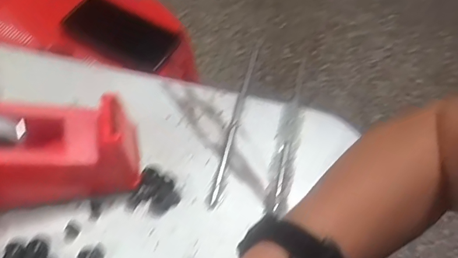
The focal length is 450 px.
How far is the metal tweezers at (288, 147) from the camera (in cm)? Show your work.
Edges: (303, 60), (276, 216)
True size across the view ~ 14.4 cm
Apparent size = sqrt((303 - 276)**2 + (216 - 60)**2) = 158 px
Depth = focal length * true size / apparent size = 450 * 14.4 / 158 = 41.0 cm
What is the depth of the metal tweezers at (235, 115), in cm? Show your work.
Edges: (257, 43), (210, 208)
True size across the view ~ 15.7 cm
Apparent size = sqrt((257 - 210)**2 + (208 - 43)**2) = 172 px
Depth = focal length * true size / apparent size = 450 * 15.7 / 172 = 41.1 cm
